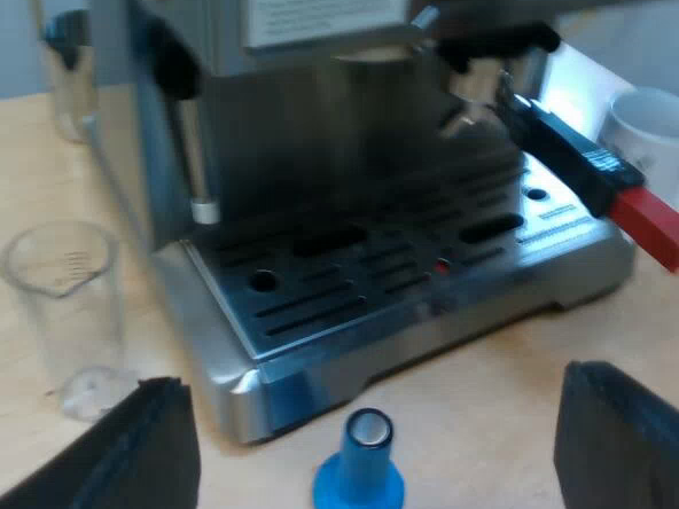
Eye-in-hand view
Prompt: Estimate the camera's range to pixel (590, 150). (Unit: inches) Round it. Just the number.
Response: 15

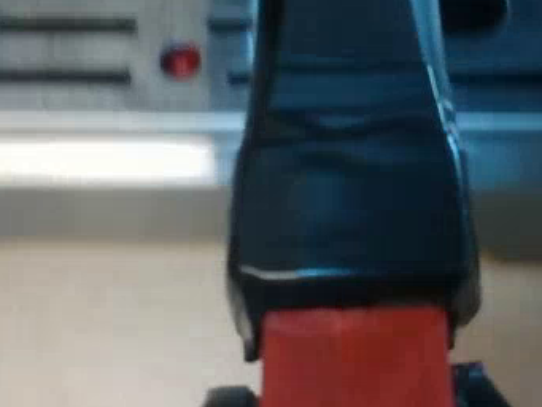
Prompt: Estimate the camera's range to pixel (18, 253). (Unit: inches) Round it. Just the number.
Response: 12

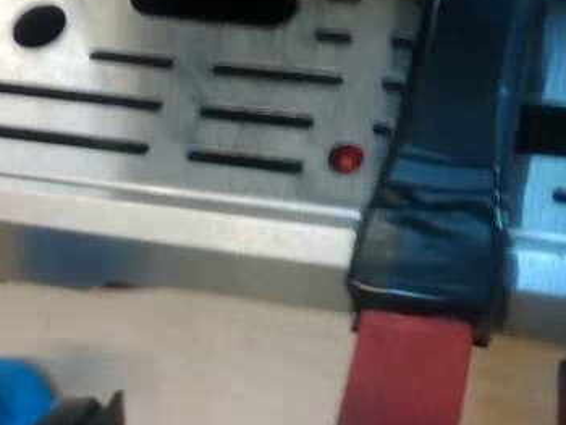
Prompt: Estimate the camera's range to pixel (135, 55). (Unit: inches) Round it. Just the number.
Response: 13

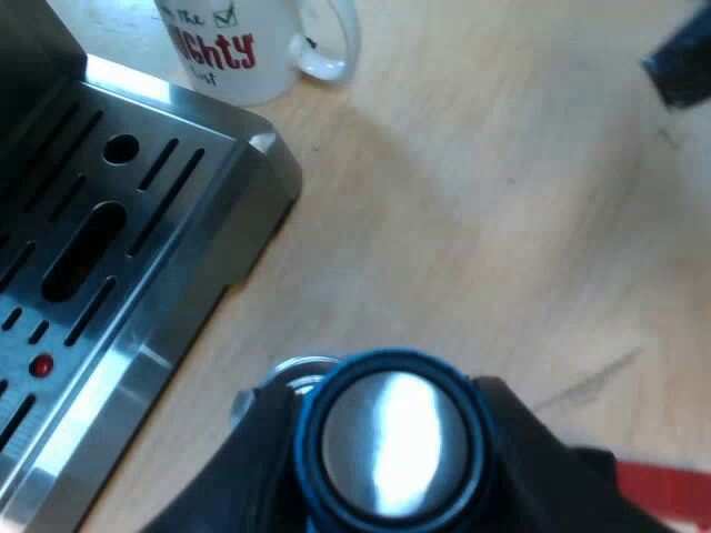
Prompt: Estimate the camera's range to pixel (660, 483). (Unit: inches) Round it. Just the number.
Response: 12

